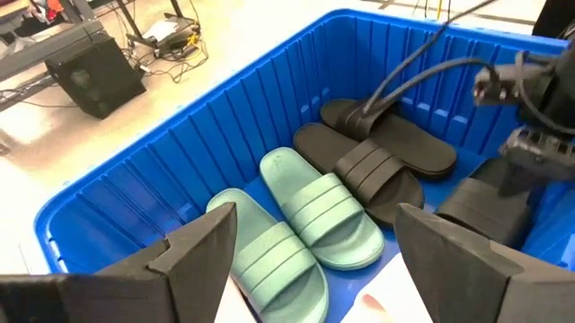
### A shout from the camera bounces off each object. Which of the black slide at pixel (380,182) or the black computer tower sends its echo back quicker?
The black slide

### If a lid made to fit the black computer tower were put over the green slide at pixel (332,224), would it be too small?
No

### Splitting the image with a vertical line between the black slide at pixel (380,182) and the black computer tower, is the black slide at pixel (380,182) in the right or left part?
Right

### If the black computer tower were pushed directly toward the centre of the photo, which way would it move in the image, right or left?
Right

### Sorting the image centre and the black slide at pixel (380,182) by x ascending, which comes first, the object or the centre?
The centre

### Exchanging the green slide at pixel (332,224) with the dark slide at pixel (428,156), does the dark slide at pixel (428,156) travel toward the image's right or left side?
Left

